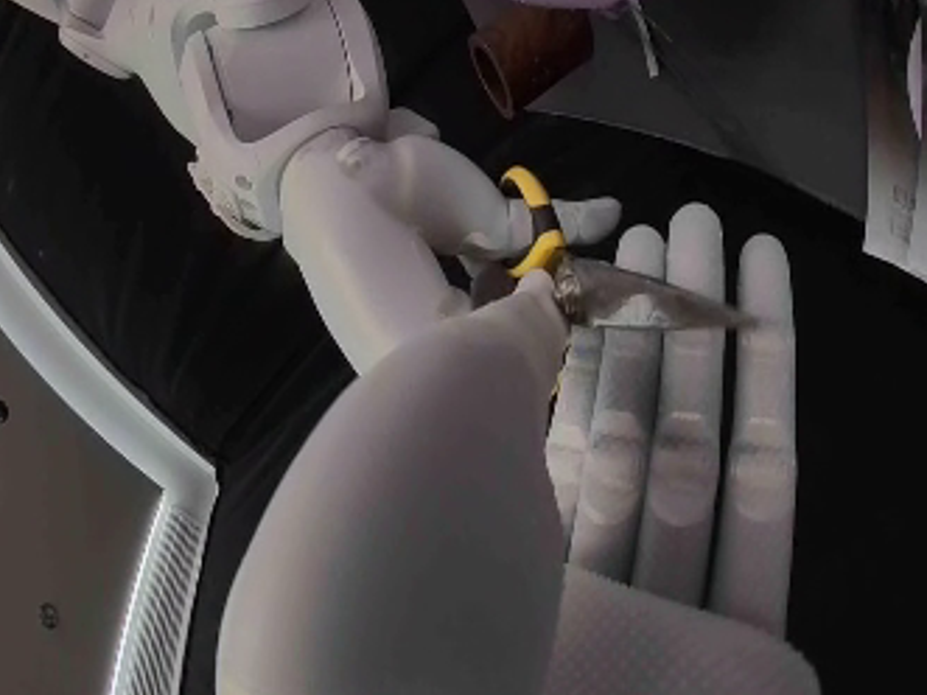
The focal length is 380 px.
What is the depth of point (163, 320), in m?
1.089
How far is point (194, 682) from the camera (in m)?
0.816
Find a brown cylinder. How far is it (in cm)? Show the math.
Pixel: (525, 54)
Endpoints: (506, 13), (557, 80)
Span in pixels = √((557 − 506)² + (80 − 13)²) = 84 px
Real span ≈ 7.5 cm
Depth = focal length × real span / span in pixels = 380 × 7.5 / 84 = 33.9 cm
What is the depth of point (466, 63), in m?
1.065
